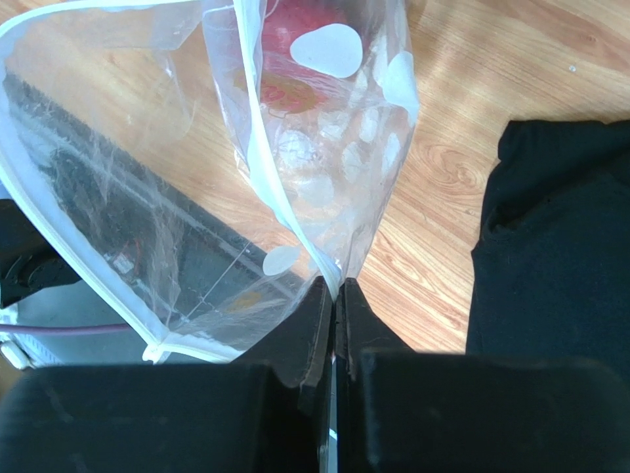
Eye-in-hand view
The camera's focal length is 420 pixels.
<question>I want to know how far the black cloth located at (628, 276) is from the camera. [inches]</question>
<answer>roughly 9.6 inches</answer>
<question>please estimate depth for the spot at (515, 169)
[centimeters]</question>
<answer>roughly 24.9 centimeters</answer>
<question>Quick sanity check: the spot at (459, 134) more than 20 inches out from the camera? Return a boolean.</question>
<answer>false</answer>
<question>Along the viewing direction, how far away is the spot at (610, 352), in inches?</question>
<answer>roughly 10.6 inches</answer>
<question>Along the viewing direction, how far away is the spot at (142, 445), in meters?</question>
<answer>roughly 0.031 meters</answer>
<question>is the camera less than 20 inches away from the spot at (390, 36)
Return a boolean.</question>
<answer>true</answer>
